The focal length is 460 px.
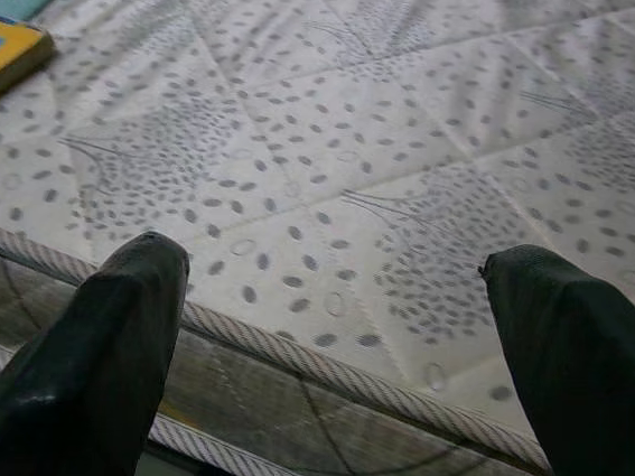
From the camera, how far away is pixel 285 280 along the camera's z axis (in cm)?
20.4

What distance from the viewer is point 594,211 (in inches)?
9.50

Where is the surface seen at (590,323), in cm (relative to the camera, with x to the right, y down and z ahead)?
(4.0, 1.3, 6.8)

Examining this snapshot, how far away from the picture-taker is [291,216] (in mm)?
226

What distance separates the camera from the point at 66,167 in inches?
9.27

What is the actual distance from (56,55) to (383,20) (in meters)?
0.227

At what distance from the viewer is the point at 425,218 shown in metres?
0.230

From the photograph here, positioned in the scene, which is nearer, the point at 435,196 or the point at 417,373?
the point at 417,373

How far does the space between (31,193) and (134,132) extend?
0.205ft

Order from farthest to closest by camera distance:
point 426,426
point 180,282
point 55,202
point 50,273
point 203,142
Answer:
point 203,142, point 55,202, point 50,273, point 426,426, point 180,282

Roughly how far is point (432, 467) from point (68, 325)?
15.8 centimetres

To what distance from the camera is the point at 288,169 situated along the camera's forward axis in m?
0.244

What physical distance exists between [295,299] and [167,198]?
85mm

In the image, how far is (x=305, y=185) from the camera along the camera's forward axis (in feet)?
0.781

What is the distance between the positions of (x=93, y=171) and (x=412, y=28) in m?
0.240

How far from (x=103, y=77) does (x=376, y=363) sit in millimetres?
239

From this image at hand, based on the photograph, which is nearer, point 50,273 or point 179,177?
point 50,273

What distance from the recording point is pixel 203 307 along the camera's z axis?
7.51 inches

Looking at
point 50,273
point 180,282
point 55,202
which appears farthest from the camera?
point 55,202

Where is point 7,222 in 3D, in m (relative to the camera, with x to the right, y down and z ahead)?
(-0.149, -0.008, 0.213)

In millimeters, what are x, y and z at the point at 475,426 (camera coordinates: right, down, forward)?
(59, 71, 173)

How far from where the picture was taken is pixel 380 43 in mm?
319

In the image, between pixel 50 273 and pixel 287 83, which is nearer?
pixel 50 273
